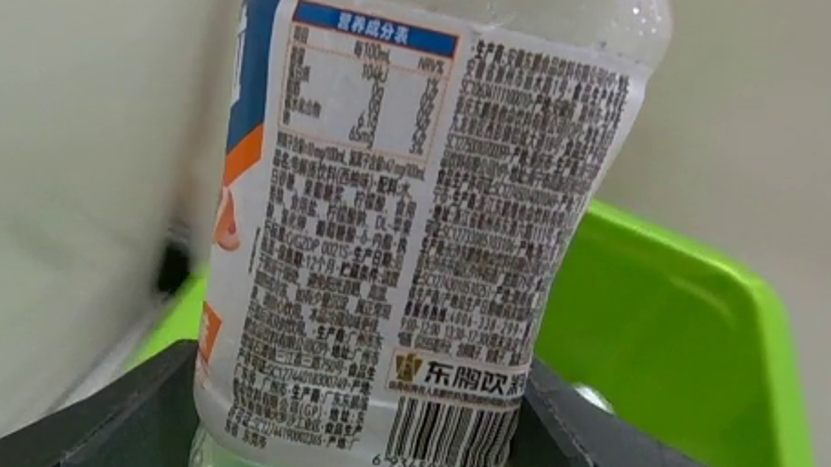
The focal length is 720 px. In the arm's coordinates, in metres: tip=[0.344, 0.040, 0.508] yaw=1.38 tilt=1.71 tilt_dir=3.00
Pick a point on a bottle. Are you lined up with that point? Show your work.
Bottle: at (453, 33)
Going straight down, the gripper lands at: (347, 359)
Error right in the image ≈ -0.003 m
Error up in the image ≈ 0.001 m
Image right, in the arm's axes = (cos(yaw), sin(yaw)) = (cos(1.38), sin(1.38)) = (0.190, 0.982)
Image up, in the arm's axes = (-sin(yaw), cos(yaw)) = (-0.982, 0.190)
Move = error right × image right + error up × image up = -0.003 × (0.190, 0.982) + 0.001 × (-0.982, 0.190) = (-0.002, -0.003) m
Target = tip + move = (0.344, 0.040) + (-0.002, -0.003) = (0.342, 0.037) m
Length of the move = √((-0.002)² + (-0.003)²) = 0.004 m
Lined up (within 0.02 m)? 0.004 < 0.02, so yes
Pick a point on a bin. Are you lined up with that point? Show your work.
Bin: at (673, 331)
Going straight down, the gripper lands at: (347, 359)
Error right in the image ≈ 0.249 m
Error up in the image ≈ 0.222 m
Image right, in the arm's axes = (cos(yaw), sin(yaw)) = (cos(1.38), sin(1.38)) = (0.190, 0.982)
Image up, in the arm's axes = (-sin(yaw), cos(yaw)) = (-0.982, 0.190)
Move = error right × image right + error up × image up = 0.249 × (0.190, 0.982) + 0.222 × (-0.982, 0.190) = (-0.171, 0.287) m
Target = tip + move = (0.344, 0.040) + (-0.171, 0.287) = (0.173, 0.327) m
Length of the move = √((-0.171)² + 0.287²) = 0.334 m
Lined up (within 0.02 m)? 0.334 ≥ 0.02, so no
